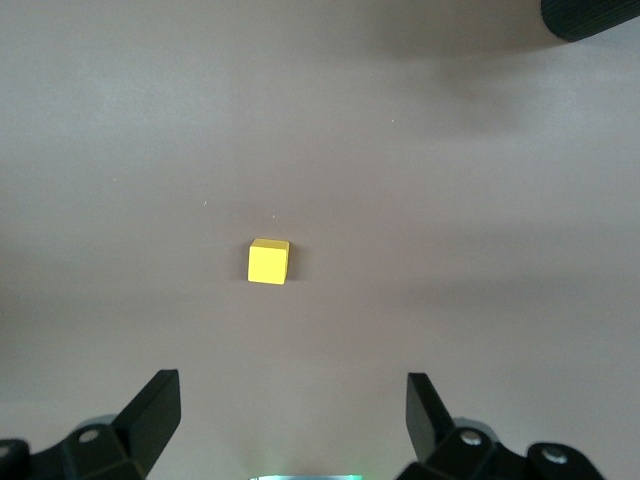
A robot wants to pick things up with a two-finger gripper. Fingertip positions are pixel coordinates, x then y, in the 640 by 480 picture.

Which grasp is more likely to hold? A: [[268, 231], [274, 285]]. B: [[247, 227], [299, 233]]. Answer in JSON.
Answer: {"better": "A", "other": "misses"}

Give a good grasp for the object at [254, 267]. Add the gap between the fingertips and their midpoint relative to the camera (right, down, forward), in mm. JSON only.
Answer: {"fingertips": [[246, 256], [295, 261]], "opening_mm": 71, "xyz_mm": [-74, 25, 553]}

